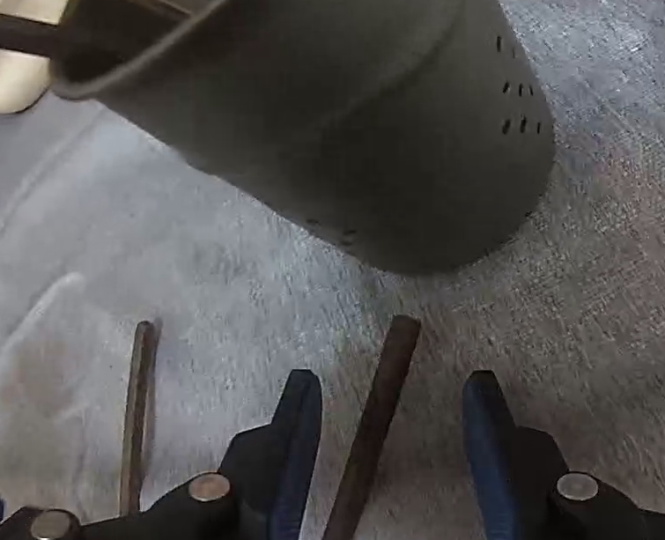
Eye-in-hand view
- Of the two, pixel (177, 127) and pixel (26, 11), which one is farther back? Answer in a sentence.
- Of pixel (177, 127) and pixel (26, 11), the one farther from the camera is pixel (26, 11).
- How much extra distance from the camera does pixel (156, 415) have compared with pixel (412, 469)? Roughly is fine. Answer in a sentence.
- The range offset of pixel (156, 415) beyond pixel (412, 469) is 2 in.
- Which is closest to the camera between pixel (230, 159) and pixel (234, 193)? Answer in a sentence.
- Of pixel (234, 193) and pixel (230, 159), the one nearer the lens is pixel (230, 159).
- What is the distance between the camera and pixel (39, 471)? Roughly is fine. Answer in a sentence.
- Pixel (39, 471) sits 9 in from the camera.
- how far is pixel (39, 471) from pixel (230, 159) in real life
Roughly is fine. Answer in a sentence.
- The distance from pixel (230, 159) to pixel (39, 471) is 9 in.
- Distance from pixel (412, 469) to pixel (234, 193)? Roughly is fine. Answer in a sentence.
- The actual distance between pixel (234, 193) and pixel (412, 469) is close to 5 in.
